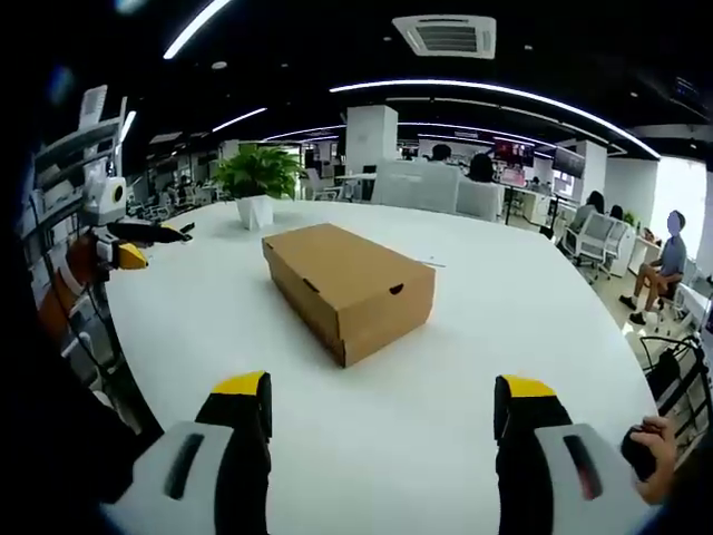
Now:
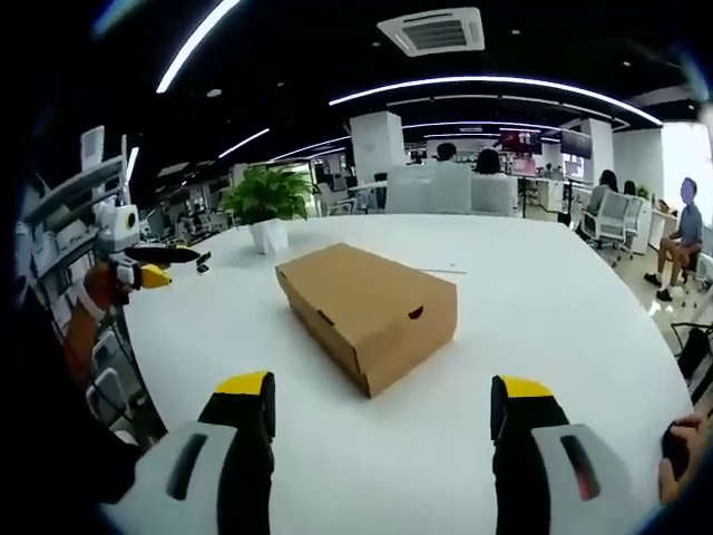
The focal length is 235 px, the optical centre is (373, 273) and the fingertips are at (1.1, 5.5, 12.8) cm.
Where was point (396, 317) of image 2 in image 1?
[378, 291]
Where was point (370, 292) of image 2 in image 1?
[354, 267]
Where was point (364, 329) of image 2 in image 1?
[348, 298]
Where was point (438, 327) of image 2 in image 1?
[415, 307]
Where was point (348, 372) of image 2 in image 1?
[325, 342]
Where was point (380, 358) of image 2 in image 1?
[359, 328]
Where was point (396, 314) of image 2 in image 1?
[378, 288]
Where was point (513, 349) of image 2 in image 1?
[484, 341]
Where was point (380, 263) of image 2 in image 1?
[365, 243]
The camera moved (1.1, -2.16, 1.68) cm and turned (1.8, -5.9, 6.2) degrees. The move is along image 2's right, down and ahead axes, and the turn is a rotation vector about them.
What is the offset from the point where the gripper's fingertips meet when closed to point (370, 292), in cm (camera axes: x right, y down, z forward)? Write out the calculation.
In image 1: (354, 267)
Lens distortion: small
Without the rotation = (354, 267) rotated by (-1.8, 5.9, -6.2) degrees = (378, 275)
Shift in y = 275 - 292 = -17 px
Pixels from centre = 275 - 273 = 2 px
Depth = (focal length * move down - pixels from centre * move ahead) / shift = (235 * (-2.16) - 2 * 1.68) / (-17) = (-507.6 - 3.36) / (-17) = -510.96 / (-17) = 30.1 cm
Right of the camera = (x - centre x) * depth / focal length = (370 - 373) * 30.1 / 235 = -0.4 cm
Down from the camera = (y - centre y) * depth / focal length = (292 - 273) * 30.1 / 235 = 2.4 cm
Offset = (right, down, depth) - fingertips = (-0.4, 2.4, 30.1) - (1.1, 5.5, 12.8) = (-1.5, -3.1, 17.3) cm
Would the fingertips close on that exact spot? no
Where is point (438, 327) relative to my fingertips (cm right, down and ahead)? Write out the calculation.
In image 1: (415, 307)
Lens distortion: too large to triangulate
Depth by eye ~ 29.0 cm
Right of the camera ~ 8.3 cm
Down from the camera ~ 6.9 cm
Offset = (right, down, depth) - fingertips = (8.3, 6.9, 29.0) - (1.1, 5.5, 12.8) = (7.2, 1.4, 16.2) cm
Would the fingertips close on that exact spot? no
